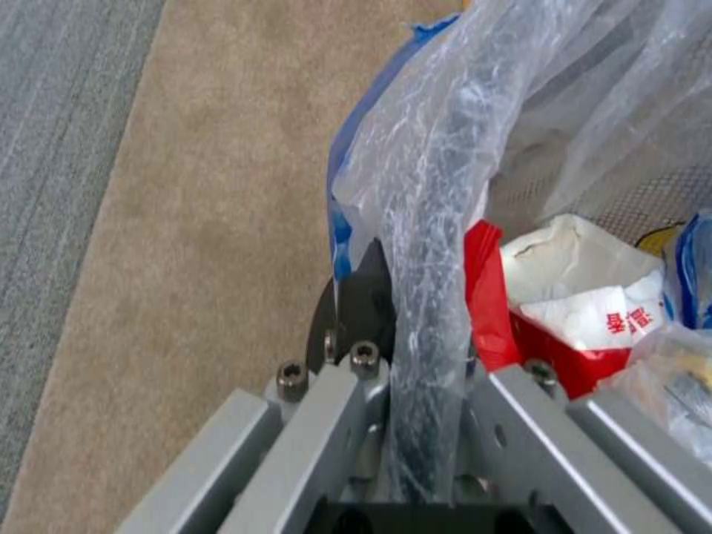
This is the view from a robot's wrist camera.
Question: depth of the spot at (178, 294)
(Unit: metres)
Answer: Approximately 0.457 m.

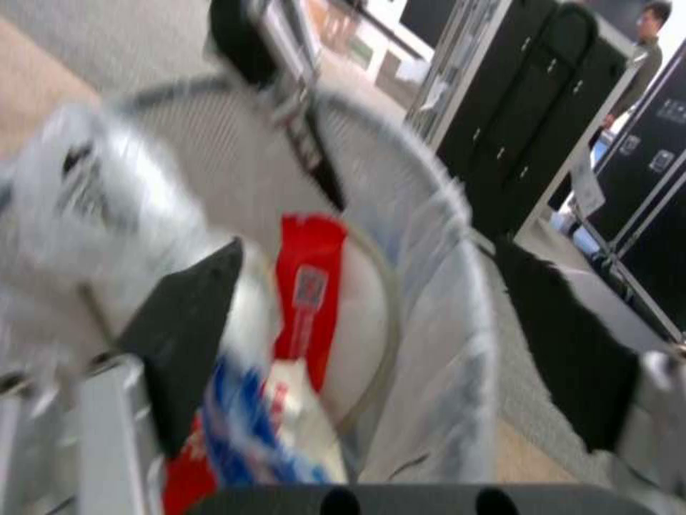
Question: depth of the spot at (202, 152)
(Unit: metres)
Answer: Approximately 0.214 m.

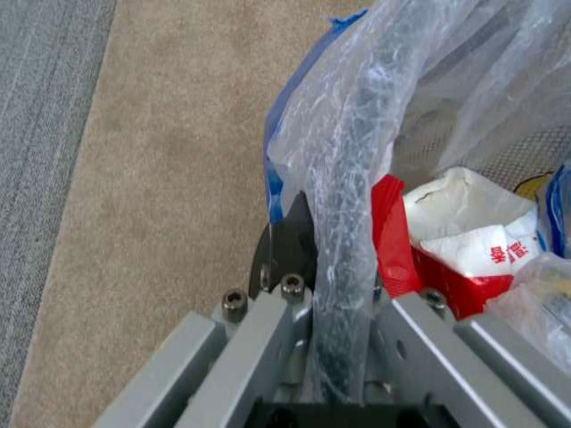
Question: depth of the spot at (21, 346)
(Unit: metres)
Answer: Approximately 0.383 m.

